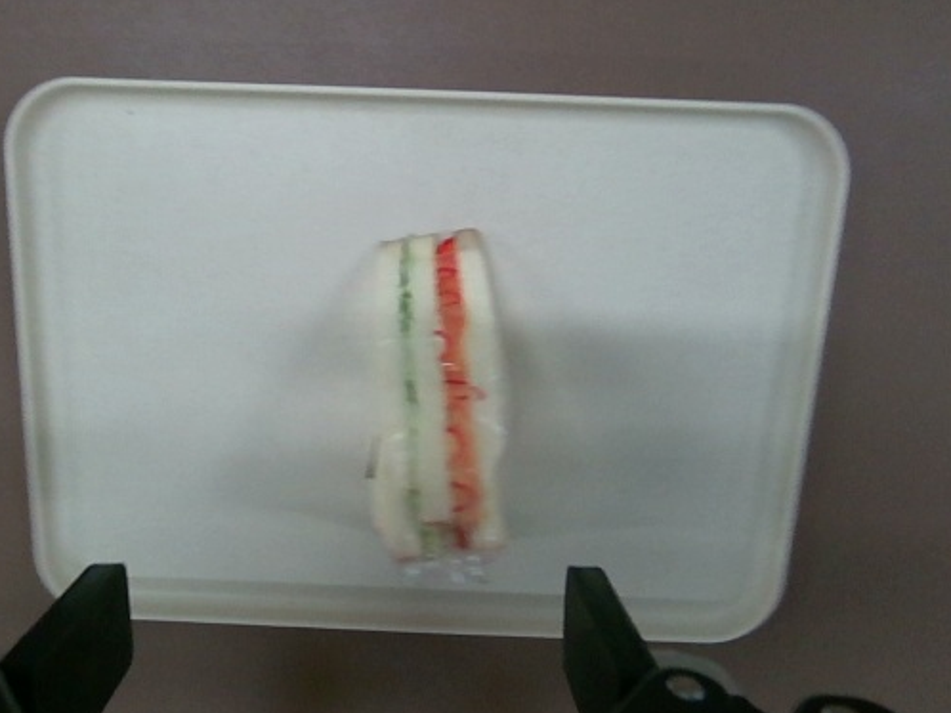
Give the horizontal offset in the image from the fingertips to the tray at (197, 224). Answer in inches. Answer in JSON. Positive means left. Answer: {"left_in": 3}
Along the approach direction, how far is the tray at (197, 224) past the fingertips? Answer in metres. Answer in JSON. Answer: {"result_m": 0.20}
